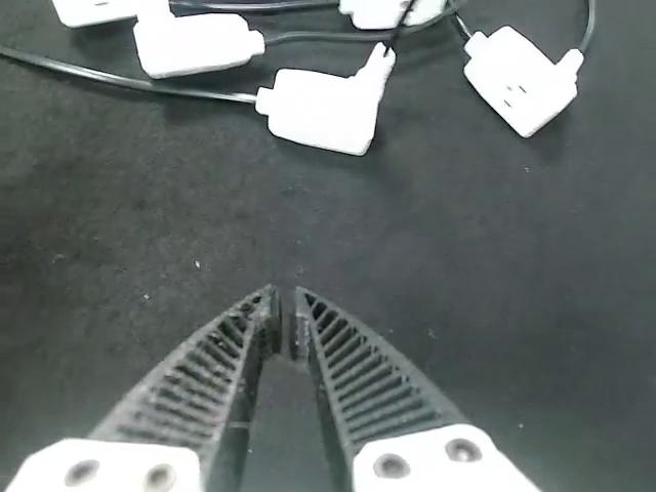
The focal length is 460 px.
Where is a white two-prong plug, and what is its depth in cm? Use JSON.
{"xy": [201, 43], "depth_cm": 21.1}
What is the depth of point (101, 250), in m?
0.205
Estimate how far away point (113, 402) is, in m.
0.189
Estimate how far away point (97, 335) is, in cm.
19.5
